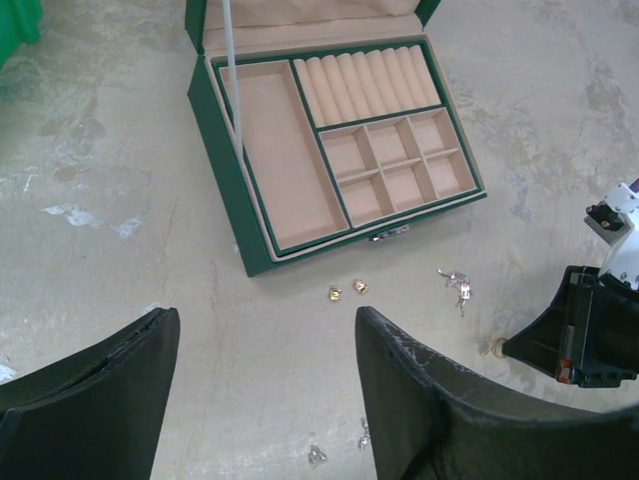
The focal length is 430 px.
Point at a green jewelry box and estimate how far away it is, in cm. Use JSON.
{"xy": [353, 165], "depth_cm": 37.2}
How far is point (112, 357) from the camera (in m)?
0.095
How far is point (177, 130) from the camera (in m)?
0.366
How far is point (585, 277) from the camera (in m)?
0.349
